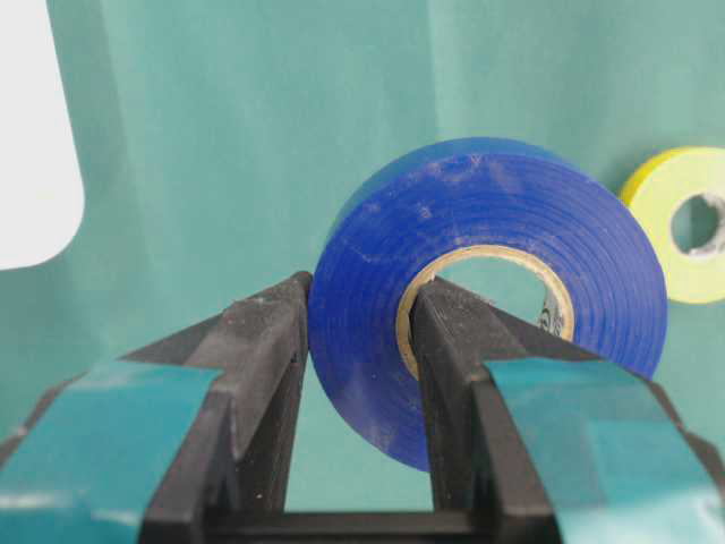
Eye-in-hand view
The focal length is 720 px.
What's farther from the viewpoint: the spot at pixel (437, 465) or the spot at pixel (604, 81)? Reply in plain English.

Looks like the spot at pixel (604, 81).

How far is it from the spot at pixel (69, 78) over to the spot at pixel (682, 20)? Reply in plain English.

It comes to 11.8 inches.

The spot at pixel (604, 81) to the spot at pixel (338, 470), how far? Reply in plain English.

I'd say 9.5 inches.

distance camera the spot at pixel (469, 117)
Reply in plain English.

The camera is 14.0 inches from the spot at pixel (469, 117).

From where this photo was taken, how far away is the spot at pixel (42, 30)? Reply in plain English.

It's 12.1 inches away.

